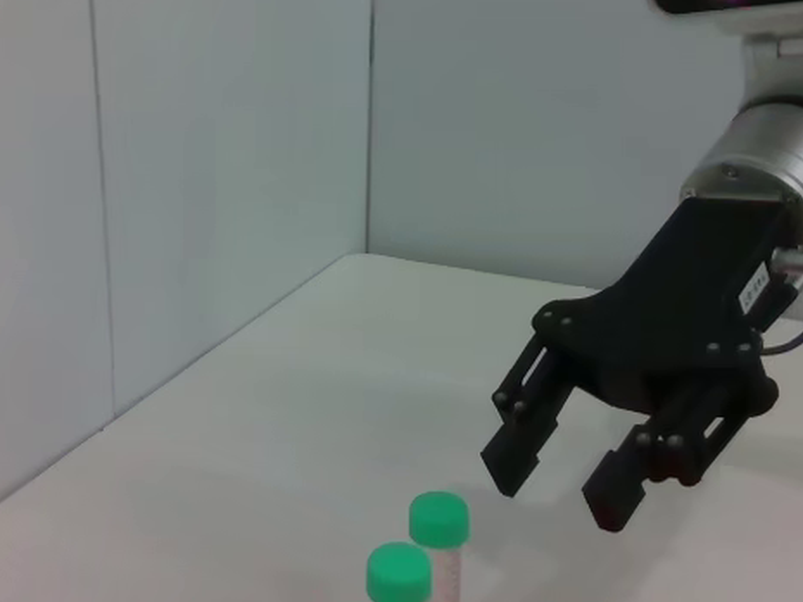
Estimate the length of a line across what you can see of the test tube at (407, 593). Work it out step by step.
Real size: about 1.8 cm
Endpoints: (368, 593), (429, 593)
Apparent size = 429 - 368 = 61 px
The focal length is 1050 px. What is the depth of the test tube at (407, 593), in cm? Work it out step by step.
Distance = focal length * real size / apparent size = 1050 * 1.8 / 61 = 31.0 cm
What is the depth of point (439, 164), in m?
0.927
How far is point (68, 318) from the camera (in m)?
0.586
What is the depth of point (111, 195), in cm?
60.2
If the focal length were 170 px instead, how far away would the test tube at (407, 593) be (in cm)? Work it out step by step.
Distance = focal length * real size / apparent size = 170 * 1.8 / 61 = 5.0 cm
